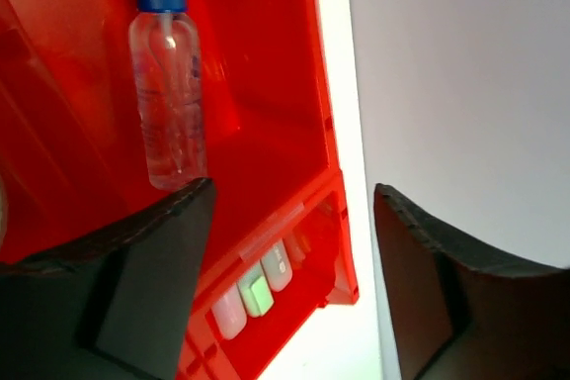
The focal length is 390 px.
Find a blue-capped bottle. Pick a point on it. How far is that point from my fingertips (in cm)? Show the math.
Where the fingertips would meet: at (291, 189), depth ≈ 14.9 cm
Blue-capped bottle: at (163, 34), depth ≈ 17.7 cm
Forward = object depth − fingertip depth = 17.7 − 14.9 = 2.8 cm
Right of the fingertips ≈ -6.0 cm
Down from the fingertips ≈ -6.8 cm
Distance = √(forward² + right² + down²) = √(2.8² + (-6.0)² + (-6.8)²) = 9.5 cm
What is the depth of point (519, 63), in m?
0.256
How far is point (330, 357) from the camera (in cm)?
50.0
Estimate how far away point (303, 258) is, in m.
0.319
